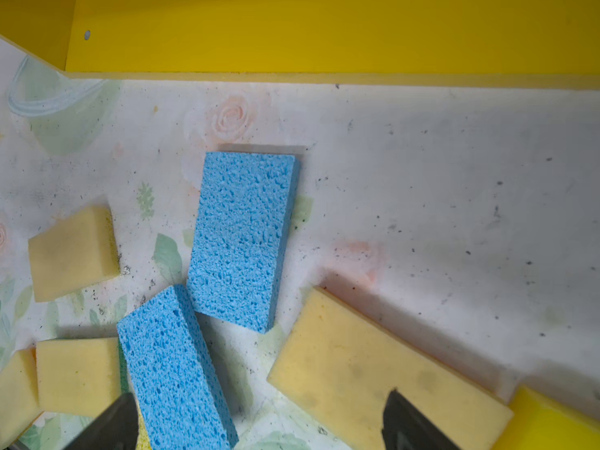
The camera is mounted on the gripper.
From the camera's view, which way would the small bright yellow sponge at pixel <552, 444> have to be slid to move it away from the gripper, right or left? Right
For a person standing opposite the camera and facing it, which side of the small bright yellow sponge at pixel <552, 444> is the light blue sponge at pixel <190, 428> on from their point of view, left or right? Right
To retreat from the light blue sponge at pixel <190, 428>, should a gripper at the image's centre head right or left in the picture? Right
